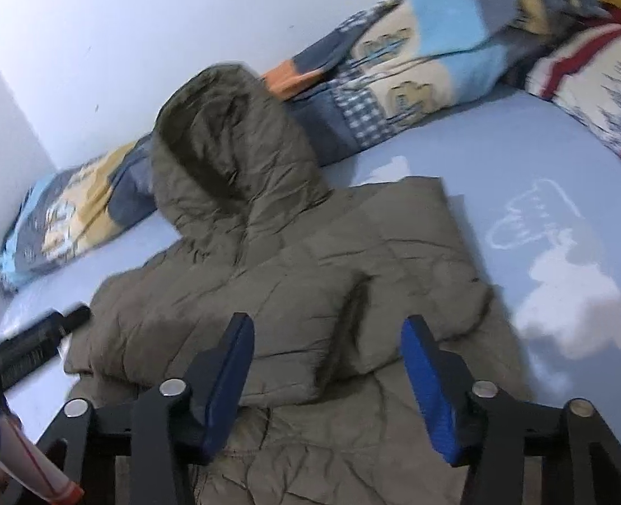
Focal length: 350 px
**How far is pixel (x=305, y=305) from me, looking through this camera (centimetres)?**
27.4 cm

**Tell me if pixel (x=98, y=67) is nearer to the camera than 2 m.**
yes

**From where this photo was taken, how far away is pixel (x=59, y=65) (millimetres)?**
866 mm

